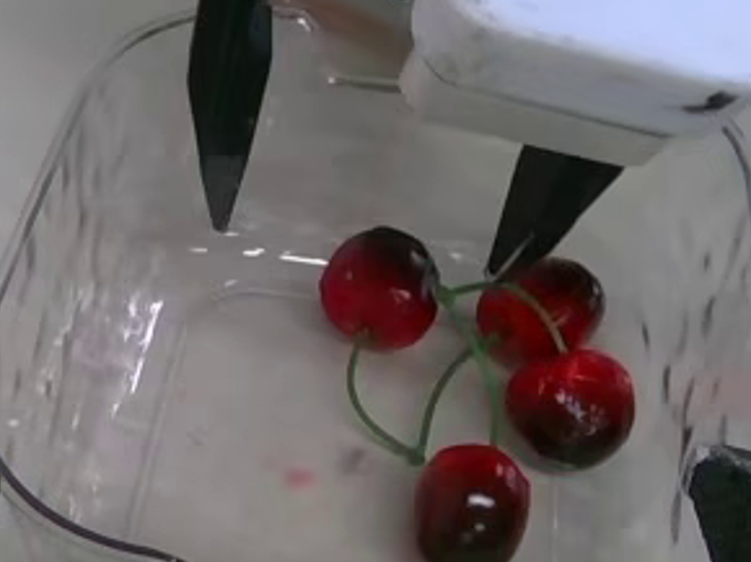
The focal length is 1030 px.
**What is the direct line distance between the bowl at (205, 495) and the cherry at (379, 286)? (Unit: millimetres) Roughly is fine. Leave out the unit.**
71

**Could you tell me whether the cherry at (379, 286) would fit into a gap 50 mm wide?**
yes

**what is distance of the cherry at (379, 286) to the camera
(Unit: millimetres) Roughly is fine. Leave out the unit.**
268

